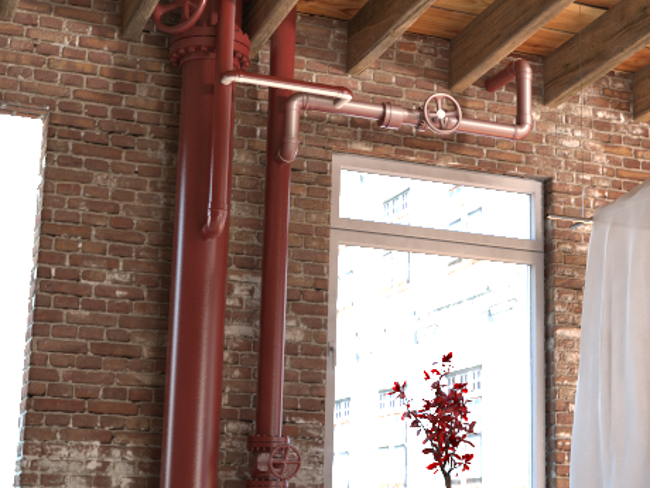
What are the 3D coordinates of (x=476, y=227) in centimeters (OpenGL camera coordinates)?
(82, 9, -667)

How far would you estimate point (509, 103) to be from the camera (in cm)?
679

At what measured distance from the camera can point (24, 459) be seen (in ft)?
18.1

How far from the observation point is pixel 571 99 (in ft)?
22.8

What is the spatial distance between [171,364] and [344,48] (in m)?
1.95

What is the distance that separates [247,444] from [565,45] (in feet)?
9.11

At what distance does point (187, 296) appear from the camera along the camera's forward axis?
18.5ft

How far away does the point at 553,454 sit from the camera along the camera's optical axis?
21.3 feet

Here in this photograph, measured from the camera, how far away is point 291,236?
243 inches

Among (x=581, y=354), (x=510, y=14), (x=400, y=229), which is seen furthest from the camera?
(x=400, y=229)

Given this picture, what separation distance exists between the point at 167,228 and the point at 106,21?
105 centimetres

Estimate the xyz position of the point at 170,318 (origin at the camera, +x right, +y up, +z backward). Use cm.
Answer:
(-70, -34, -567)

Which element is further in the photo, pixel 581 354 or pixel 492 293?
pixel 492 293

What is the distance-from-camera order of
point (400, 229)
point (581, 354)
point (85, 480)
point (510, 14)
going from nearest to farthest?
point (581, 354), point (85, 480), point (510, 14), point (400, 229)

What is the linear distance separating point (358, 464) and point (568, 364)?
1295 millimetres

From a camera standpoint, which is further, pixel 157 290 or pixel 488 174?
pixel 488 174

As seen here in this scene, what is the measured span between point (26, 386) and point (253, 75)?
1729mm

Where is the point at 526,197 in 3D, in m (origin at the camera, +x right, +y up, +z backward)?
(1.11, 0.26, -6.82)

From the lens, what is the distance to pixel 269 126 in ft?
19.8

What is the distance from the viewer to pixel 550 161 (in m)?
6.81

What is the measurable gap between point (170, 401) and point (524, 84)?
243cm

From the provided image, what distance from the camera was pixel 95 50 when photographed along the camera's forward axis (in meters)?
6.02

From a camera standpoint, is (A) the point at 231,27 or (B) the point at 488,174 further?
(B) the point at 488,174
